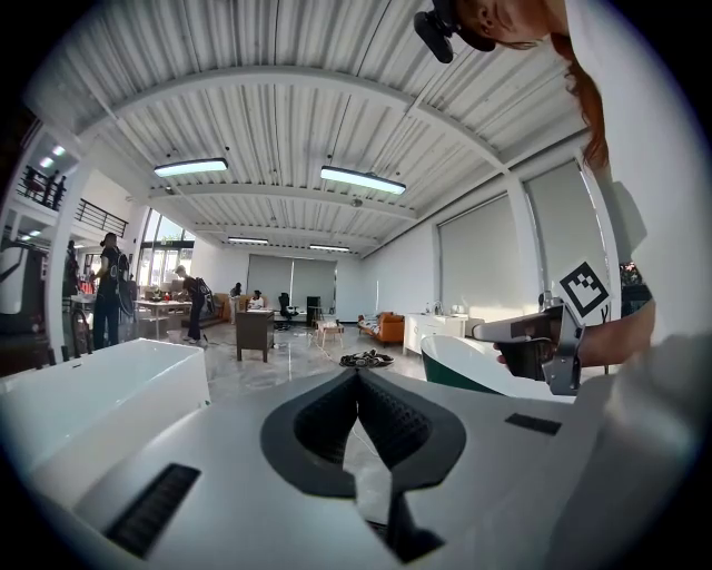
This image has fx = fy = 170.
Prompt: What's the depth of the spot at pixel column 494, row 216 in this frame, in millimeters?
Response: 2015 mm

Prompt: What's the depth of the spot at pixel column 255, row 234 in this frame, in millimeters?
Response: 4424 mm

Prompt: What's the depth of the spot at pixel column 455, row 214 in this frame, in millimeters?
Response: 2679 mm

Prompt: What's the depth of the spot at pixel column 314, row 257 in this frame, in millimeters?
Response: 5155 mm

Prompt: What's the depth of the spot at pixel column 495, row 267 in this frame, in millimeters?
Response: 2045 mm

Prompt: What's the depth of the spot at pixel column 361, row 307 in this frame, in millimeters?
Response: 5367 mm

